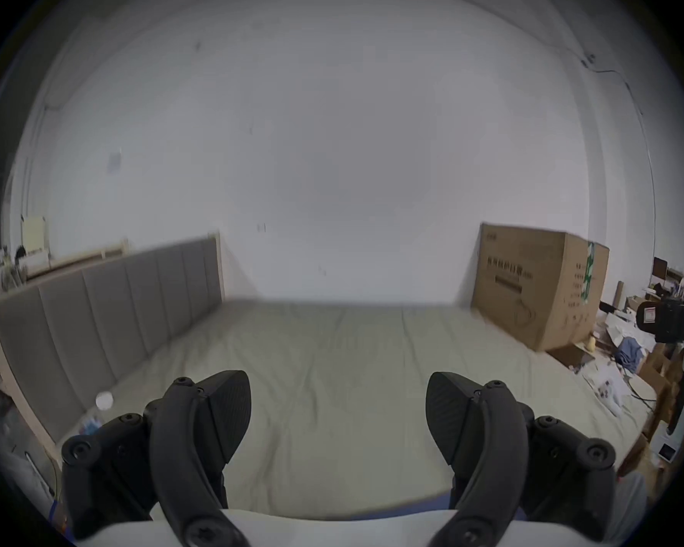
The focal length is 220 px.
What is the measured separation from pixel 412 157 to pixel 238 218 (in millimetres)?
1005

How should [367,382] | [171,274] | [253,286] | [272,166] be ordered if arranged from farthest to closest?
[253,286]
[272,166]
[171,274]
[367,382]

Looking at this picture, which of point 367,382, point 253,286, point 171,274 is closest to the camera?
point 367,382

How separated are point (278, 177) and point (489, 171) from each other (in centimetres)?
123.1

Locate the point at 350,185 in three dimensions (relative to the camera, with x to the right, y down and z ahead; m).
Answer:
(0.045, -0.456, 1.069)

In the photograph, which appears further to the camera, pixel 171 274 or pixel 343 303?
pixel 343 303

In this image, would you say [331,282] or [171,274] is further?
[331,282]

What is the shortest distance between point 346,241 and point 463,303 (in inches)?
32.54

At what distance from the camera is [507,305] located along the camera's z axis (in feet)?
2.875

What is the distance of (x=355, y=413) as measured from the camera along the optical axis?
1.477ft

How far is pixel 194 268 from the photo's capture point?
85.4 centimetres

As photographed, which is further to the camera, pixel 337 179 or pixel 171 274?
pixel 337 179

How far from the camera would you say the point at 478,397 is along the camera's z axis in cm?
6.4

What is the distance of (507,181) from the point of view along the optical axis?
1.043m

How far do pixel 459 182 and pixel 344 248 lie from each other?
0.763 meters

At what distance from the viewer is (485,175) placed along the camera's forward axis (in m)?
1.041

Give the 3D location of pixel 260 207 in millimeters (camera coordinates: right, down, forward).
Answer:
(-437, -358, 1087)

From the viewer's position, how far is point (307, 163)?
1038 mm

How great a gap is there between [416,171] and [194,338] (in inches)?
51.67

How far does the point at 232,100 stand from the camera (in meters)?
0.923

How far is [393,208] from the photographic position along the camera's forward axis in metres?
1.097

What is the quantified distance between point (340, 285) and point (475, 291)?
2.739 ft

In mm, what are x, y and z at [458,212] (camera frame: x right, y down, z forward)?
(662, -348, 1100)
